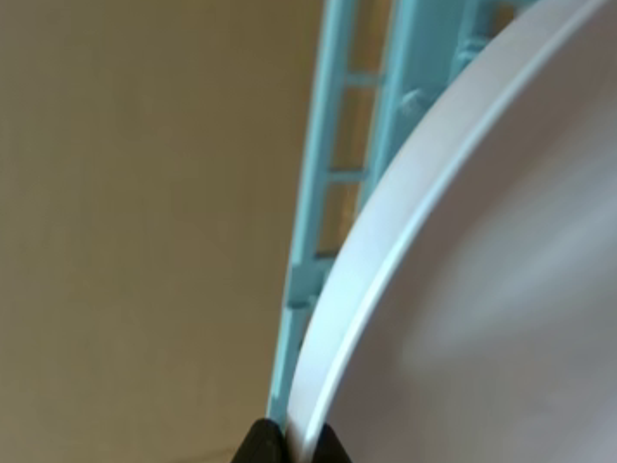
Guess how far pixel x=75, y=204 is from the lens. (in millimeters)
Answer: 342 mm.
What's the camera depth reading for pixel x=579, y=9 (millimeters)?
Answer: 80 mm.
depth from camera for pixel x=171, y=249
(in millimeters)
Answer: 387 mm.
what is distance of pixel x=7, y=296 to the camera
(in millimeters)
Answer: 337 mm.
